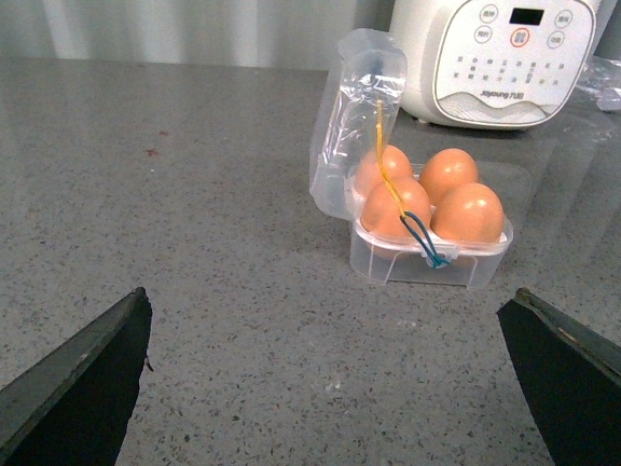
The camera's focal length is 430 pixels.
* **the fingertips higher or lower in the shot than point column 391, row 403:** Higher.
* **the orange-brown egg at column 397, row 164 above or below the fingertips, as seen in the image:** Above.
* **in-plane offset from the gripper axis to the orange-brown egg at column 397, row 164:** 6.3 cm right, 4.4 cm down.
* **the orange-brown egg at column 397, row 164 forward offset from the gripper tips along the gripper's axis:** 18.3 cm.
